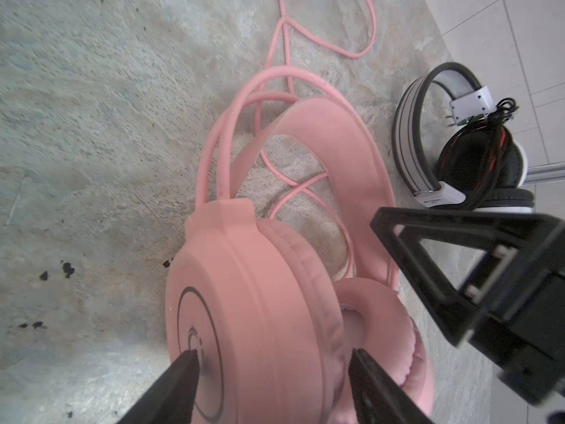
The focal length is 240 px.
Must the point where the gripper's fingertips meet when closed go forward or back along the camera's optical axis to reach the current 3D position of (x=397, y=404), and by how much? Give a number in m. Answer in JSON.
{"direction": "back", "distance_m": 0.032}

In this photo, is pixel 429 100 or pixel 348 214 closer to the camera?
pixel 348 214

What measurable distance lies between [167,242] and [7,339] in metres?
0.077

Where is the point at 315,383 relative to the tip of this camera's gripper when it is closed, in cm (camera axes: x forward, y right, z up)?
(-1.6, 1.5, 0.4)

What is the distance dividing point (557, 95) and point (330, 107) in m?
0.629

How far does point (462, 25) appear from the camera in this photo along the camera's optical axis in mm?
448

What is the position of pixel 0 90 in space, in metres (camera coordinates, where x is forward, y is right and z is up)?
(0.106, -0.128, 0.052)

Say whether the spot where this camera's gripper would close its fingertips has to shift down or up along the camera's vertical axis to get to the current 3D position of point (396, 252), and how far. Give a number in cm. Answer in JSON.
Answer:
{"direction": "up", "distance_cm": 3.2}

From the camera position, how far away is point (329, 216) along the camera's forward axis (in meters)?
0.232

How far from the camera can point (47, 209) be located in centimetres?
11.1

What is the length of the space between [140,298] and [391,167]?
29.8 centimetres

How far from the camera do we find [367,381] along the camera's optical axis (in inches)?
2.73

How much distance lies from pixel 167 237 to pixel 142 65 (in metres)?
0.096

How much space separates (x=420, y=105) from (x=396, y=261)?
0.707 ft

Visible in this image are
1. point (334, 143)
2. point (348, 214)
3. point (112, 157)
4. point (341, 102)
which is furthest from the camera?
point (348, 214)

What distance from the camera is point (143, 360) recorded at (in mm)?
130

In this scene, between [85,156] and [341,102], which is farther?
[341,102]

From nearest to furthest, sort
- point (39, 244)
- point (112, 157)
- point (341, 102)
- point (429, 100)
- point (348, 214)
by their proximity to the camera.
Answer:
point (39, 244) < point (112, 157) < point (341, 102) < point (348, 214) < point (429, 100)

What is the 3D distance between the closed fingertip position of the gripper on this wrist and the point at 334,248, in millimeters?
153

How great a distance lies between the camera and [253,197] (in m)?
0.182

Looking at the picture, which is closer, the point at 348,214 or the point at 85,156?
the point at 85,156

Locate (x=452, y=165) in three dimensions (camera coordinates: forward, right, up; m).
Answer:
(0.343, 0.238, 0.059)

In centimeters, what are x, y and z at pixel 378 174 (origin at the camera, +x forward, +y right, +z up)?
(19.6, 7.7, 2.7)

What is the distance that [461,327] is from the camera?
113 mm

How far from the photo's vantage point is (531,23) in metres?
0.420

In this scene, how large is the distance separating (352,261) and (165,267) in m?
0.179

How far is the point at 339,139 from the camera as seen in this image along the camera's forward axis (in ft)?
0.629
